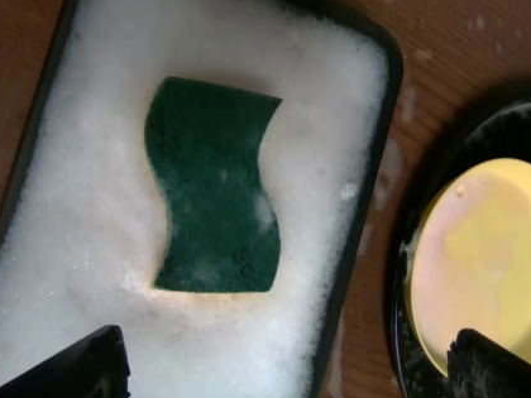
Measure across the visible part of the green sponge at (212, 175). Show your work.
Actual size ≈ 11.3 cm
Opposite edges: (211, 292), (213, 84)
Size in pixels = √((213 − 211)² + (292 − 84)²) = 208 px
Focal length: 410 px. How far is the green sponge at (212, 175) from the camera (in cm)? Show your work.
Distance from the camera = focal length × actual size / size in pixels = 410 × 11.3 / 208 = 22.3 cm
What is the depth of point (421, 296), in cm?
31.4
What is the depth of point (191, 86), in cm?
21.7
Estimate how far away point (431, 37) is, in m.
0.317
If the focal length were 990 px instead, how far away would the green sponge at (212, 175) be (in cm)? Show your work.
Distance from the camera = focal length × actual size / size in pixels = 990 × 11.3 / 208 = 53.8 cm
